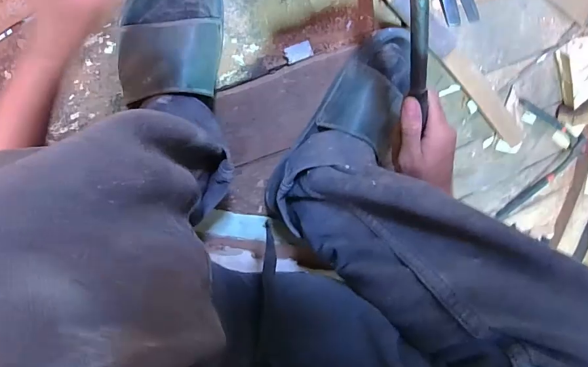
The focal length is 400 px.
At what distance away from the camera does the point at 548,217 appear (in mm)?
756

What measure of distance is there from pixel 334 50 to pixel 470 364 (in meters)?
0.357

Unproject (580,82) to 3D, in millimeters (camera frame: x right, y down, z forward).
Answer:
(455, -139, 499)

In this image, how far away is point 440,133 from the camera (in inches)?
14.55

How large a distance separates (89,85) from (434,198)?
0.386 metres

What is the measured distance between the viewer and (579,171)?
656mm

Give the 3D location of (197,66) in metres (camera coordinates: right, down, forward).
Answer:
(-0.094, -0.114, 0.375)

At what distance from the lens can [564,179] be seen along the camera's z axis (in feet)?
2.274

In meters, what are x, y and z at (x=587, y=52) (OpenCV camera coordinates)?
(0.456, -0.179, 0.470)

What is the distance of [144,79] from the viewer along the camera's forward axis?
1.198ft

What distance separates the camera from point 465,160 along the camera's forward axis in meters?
0.588

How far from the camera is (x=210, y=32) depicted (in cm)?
37.4

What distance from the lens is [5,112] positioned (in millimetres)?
219

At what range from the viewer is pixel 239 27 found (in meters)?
0.406
